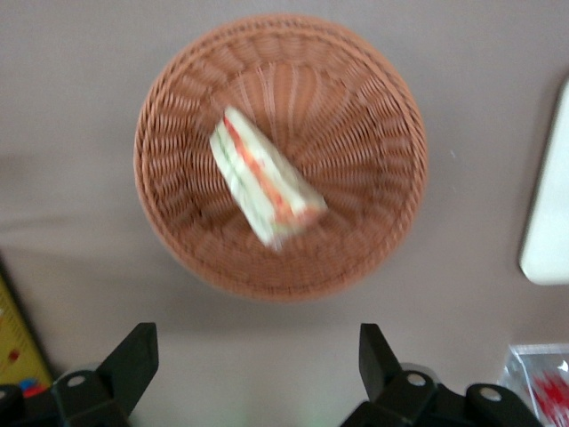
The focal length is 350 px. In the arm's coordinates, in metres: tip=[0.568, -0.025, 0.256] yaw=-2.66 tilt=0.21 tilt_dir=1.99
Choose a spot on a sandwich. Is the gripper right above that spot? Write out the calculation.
Sandwich: at (265, 189)
Going straight down, the gripper lands at: (272, 224)
Offset right in the picture ≈ -0.007 m
Offset up in the picture ≈ 0.023 m
Picture right, in the arm's axes = (cos(yaw), sin(yaw)) = (cos(-2.66), sin(-2.66)) = (-0.886, -0.463)
Picture up, in the arm's axes = (-sin(yaw), cos(yaw)) = (0.463, -0.886)
Move = offset right × picture right + offset up × picture up = -0.007 × (-0.886, -0.463) + 0.023 × (0.463, -0.886) = (0.017, -0.017) m
Target = tip + move = (0.568, -0.025) + (0.017, -0.017) = (0.585, -0.042) m
Distance to move = √(0.017² + (-0.017)²) = 0.024 m
Lined up (within 0.02 m)? 0.024 ≥ 0.02, so no
